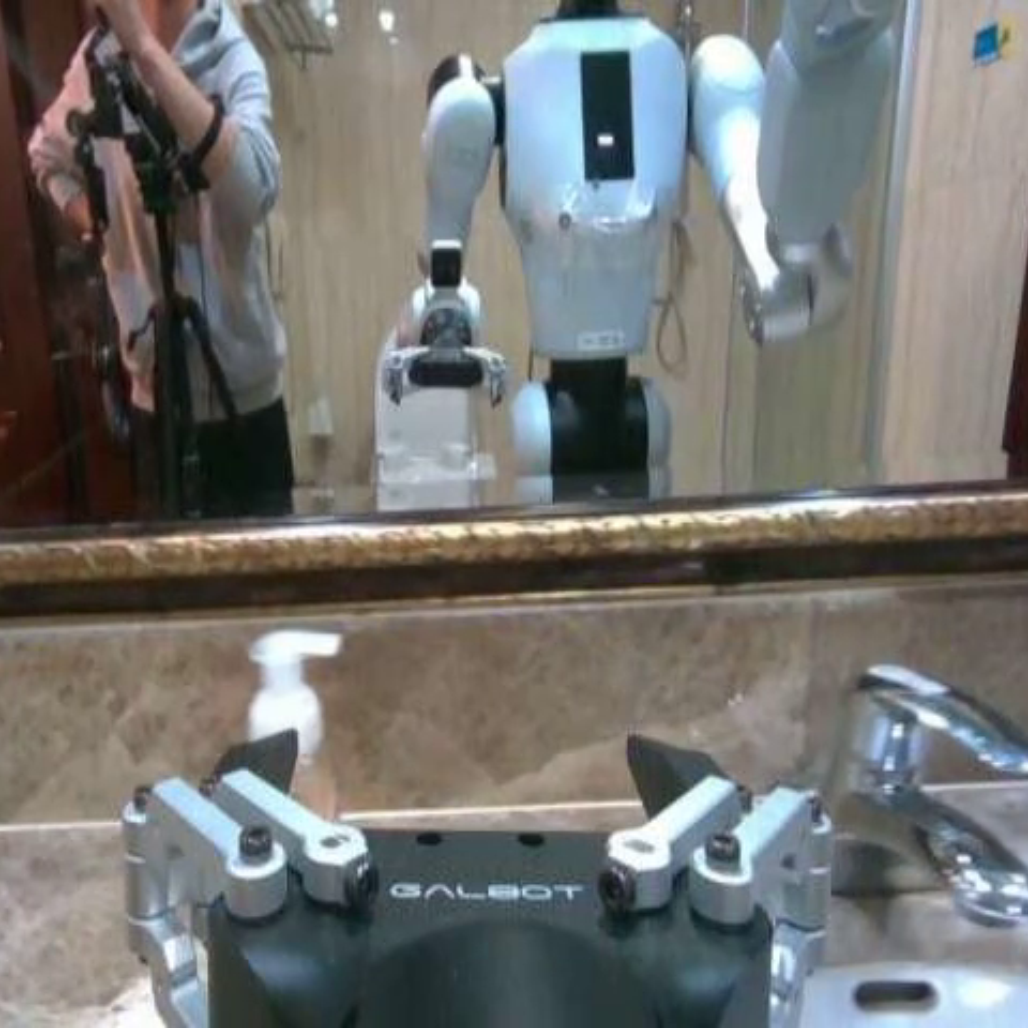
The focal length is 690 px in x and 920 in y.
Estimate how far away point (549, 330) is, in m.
0.84
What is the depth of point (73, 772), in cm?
42.0
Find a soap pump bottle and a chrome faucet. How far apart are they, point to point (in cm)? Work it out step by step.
Soap pump bottle: pixel (283, 705), depth ≈ 31.9 cm
Chrome faucet: pixel (902, 844), depth ≈ 31.3 cm
Gap in the image plane ≈ 28.7 cm
Depth gap = 31.9 - 31.3 = 0.6 cm
Distance = sqrt(gap in the image plane^2 + depth gap^2) = sqrt(28.7^2 + 0.6^2) = 28.7 cm
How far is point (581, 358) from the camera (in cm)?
83.6
